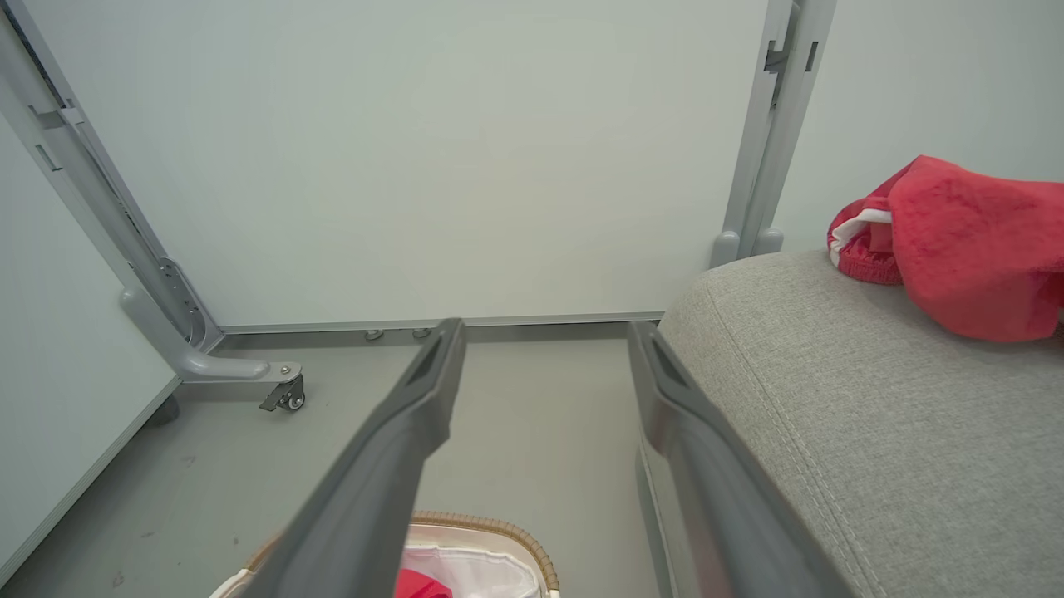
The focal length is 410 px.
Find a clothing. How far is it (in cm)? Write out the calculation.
Position in the image: (964, 245)
Opposite edges: (936, 320), (965, 170)
Span in the image = √((965 − 936)² + (320 − 170)²) = 153 px
Physical span ≈ 9.5 cm
Depth = focal length × physical span / span in the image = 410 × 9.5 / 153 = 25.5 cm
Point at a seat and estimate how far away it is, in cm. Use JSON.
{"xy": [831, 390], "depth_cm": 25.2}
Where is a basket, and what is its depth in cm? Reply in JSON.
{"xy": [499, 528], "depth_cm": 38.5}
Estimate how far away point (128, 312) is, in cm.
59.7
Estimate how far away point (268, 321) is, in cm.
79.0
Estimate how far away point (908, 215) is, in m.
0.260
